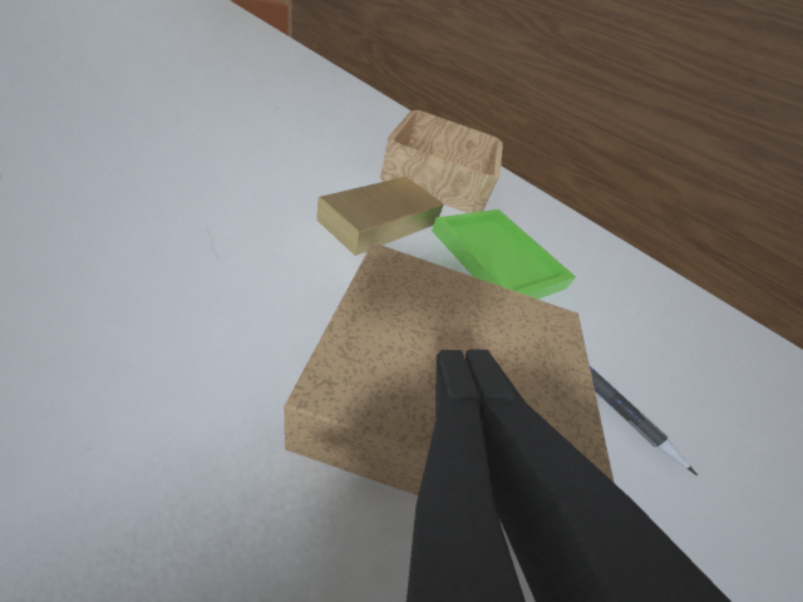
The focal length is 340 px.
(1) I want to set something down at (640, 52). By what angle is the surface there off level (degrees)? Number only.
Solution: 90
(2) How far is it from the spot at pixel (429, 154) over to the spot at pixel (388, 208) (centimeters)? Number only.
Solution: 8
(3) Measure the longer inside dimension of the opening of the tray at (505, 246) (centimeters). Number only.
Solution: 8
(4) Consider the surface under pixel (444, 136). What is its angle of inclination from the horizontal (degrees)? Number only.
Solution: 90
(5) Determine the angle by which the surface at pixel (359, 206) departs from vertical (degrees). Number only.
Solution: 90
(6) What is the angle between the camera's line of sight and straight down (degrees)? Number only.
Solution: 45
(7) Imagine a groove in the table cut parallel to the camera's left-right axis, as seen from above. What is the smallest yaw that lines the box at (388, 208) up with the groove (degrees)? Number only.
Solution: 44
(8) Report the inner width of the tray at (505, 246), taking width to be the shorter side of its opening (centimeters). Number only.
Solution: 6
